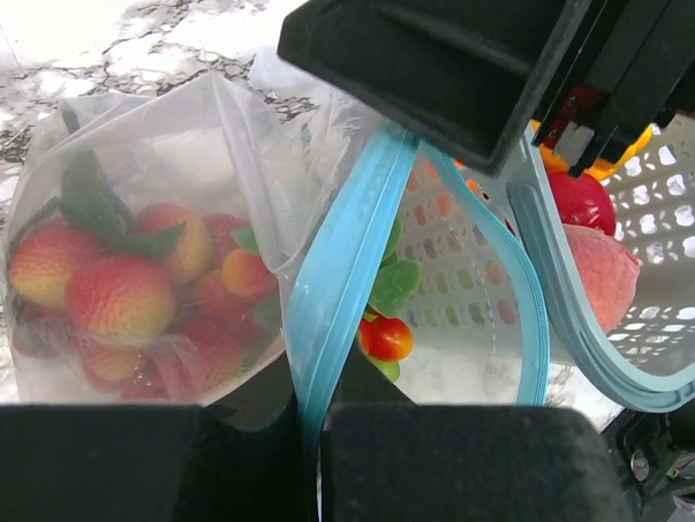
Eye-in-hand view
Q: What's the depth of the spot at [672, 281] in this frame? [cm] Leave out the unit.
A: 31.2
Q: what is distance of the spot at [597, 328] to the camera
[cm] Leave out the unit.
A: 19.2
Q: Find the distance between the spot at [659, 486] and the spot at [671, 89]. [cm] Leave out the unit.
A: 53.6
Q: From where this photo was taken, how far away is the spot at [218, 224]? [cm] Leave out the unit.
A: 26.8
Q: Find the depth of the spot at [417, 396]. [cm] Leave out the unit.
A: 34.8
Q: Which is closer to where the photo was taken from, the spot at [54, 371] or the spot at [659, 486]?
A: spot at [54, 371]
